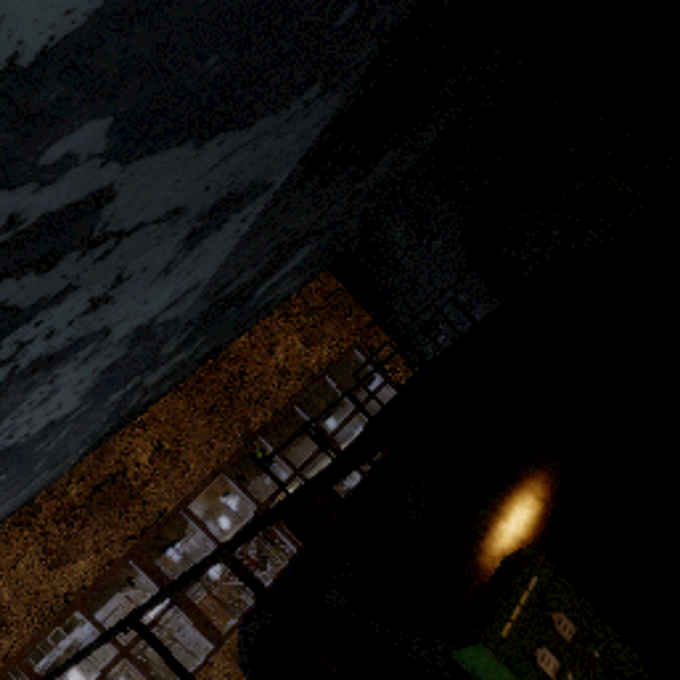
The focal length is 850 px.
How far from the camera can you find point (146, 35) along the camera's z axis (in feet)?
14.2

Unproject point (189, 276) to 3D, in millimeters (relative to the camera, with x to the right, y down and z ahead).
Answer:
(-1677, -656, 9691)

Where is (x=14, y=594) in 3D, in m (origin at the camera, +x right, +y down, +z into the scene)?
(-5.42, 4.32, 14.10)

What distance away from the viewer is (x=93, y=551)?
15142 millimetres

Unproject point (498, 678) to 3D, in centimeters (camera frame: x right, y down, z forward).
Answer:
(143, 307, 730)

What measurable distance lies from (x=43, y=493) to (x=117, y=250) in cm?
977

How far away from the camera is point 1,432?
29.2 ft

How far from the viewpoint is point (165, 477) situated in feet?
54.5

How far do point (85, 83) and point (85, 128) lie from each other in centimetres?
43

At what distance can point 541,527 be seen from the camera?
9138 mm

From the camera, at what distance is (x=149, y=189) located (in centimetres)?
621

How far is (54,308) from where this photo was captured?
6.79 meters

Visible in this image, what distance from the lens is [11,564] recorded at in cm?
1432

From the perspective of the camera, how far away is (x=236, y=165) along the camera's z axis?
744cm
